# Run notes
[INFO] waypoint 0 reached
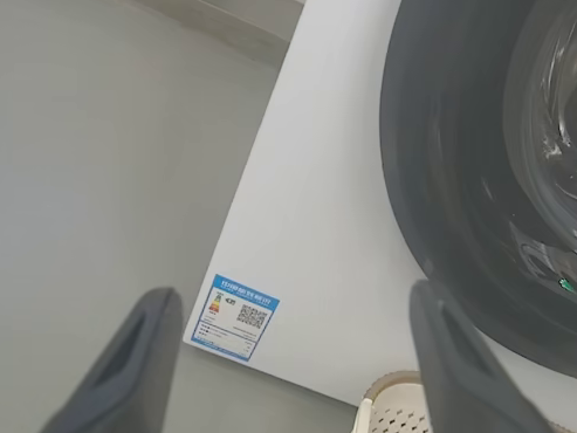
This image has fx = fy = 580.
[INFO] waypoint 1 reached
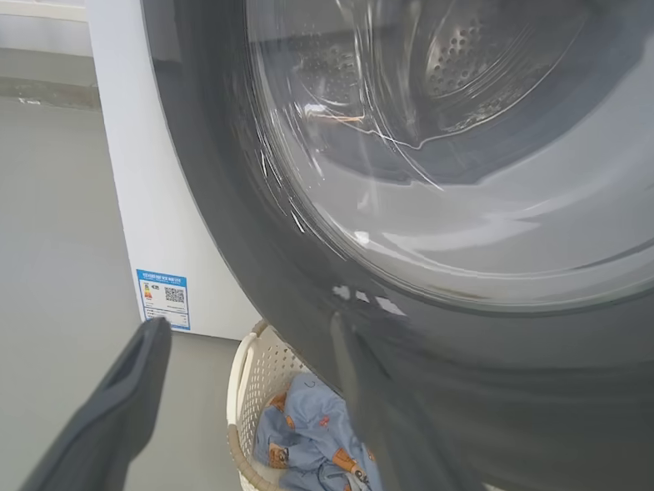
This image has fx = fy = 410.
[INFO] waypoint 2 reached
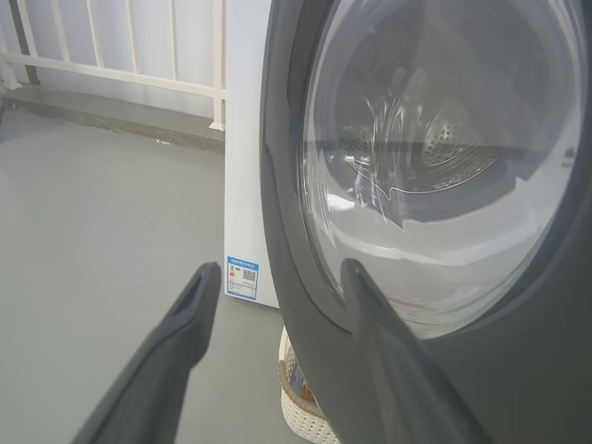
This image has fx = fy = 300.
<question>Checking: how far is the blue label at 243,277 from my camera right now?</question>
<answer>597 millimeters or so.</answer>
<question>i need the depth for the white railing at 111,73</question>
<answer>About 1217 millimeters.</answer>
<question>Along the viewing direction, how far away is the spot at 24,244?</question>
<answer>It's roughly 679 millimeters from the lens.</answer>
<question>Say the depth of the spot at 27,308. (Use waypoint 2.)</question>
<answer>About 556 millimeters from the camera.</answer>
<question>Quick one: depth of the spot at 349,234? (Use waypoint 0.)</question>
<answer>464 millimeters, roughly.</answer>
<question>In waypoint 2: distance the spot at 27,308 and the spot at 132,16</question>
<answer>Just about 1077 millimeters.</answer>
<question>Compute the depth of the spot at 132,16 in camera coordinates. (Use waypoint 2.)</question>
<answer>Somewhere near 1085 millimeters.</answer>
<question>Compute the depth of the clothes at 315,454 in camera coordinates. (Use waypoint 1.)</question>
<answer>The depth is 431 millimeters.</answer>
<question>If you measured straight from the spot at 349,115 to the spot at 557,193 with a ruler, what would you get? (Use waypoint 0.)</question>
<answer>Somewhere around 186 millimeters.</answer>
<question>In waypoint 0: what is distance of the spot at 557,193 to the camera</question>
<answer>It's 452 millimeters away.</answer>
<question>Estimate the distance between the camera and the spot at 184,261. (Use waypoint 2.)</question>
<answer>I'd estimate 723 millimeters.</answer>
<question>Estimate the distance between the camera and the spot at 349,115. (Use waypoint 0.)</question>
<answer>I'd estimate 404 millimeters.</answer>
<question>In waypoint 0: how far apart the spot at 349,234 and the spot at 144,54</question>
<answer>They're about 680 millimeters apart.</answer>
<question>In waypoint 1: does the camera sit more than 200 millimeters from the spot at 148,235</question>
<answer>yes</answer>
